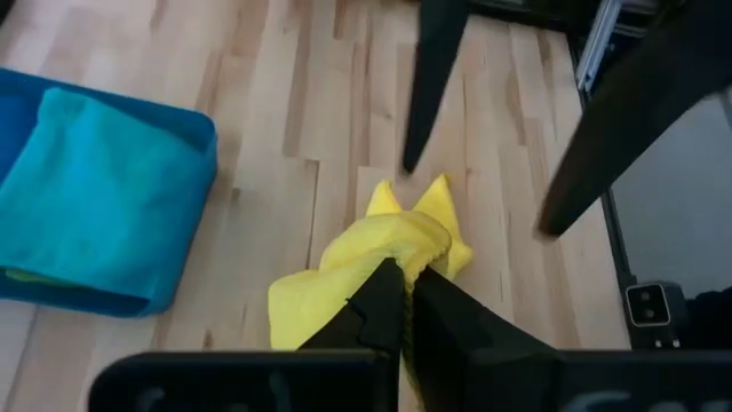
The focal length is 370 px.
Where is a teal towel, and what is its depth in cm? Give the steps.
Pixel: (95, 188)
Opposite edges: (60, 279), (130, 117)
Apparent span = sqrt((130 - 60)**2 + (279 - 117)**2) = 176 px
Physical span ~ 14.7 cm
Distance = focal length * physical span / apparent span = 370 * 14.7 / 176 = 30.9 cm
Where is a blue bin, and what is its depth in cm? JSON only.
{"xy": [187, 124], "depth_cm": 34.5}
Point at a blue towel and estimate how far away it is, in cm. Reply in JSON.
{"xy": [18, 109], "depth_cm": 33.5}
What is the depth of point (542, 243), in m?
0.434
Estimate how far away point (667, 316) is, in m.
0.373
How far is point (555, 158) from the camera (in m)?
0.482
